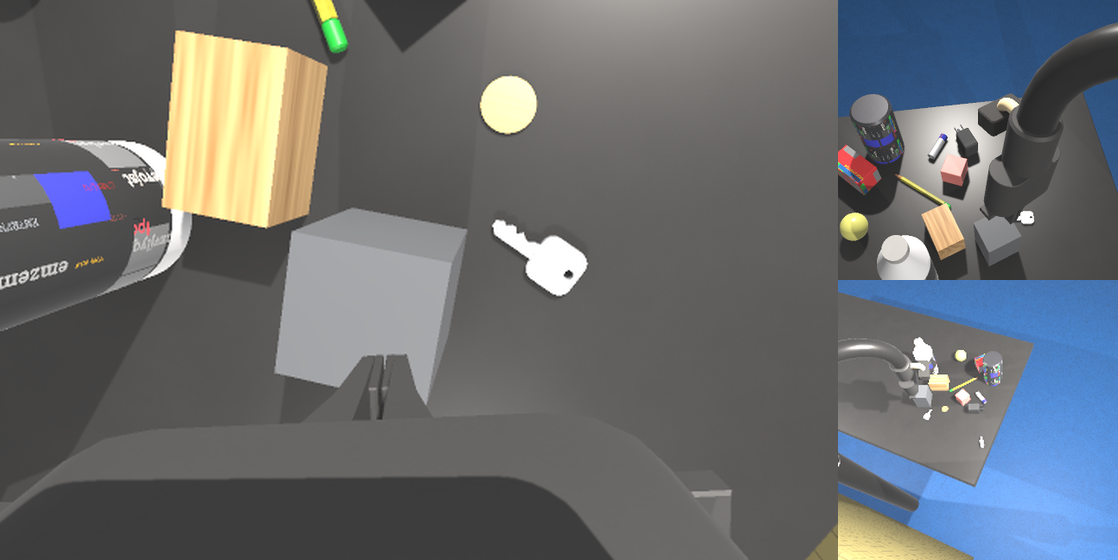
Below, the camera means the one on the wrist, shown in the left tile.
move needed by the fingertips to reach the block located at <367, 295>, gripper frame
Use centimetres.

0.8 cm left, 1.6 cm up, 3.2 cm forward

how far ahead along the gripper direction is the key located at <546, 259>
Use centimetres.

8.5 cm

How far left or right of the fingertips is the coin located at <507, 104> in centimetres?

4.5 cm right

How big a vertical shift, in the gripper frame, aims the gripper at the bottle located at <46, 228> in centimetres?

3.8 cm up

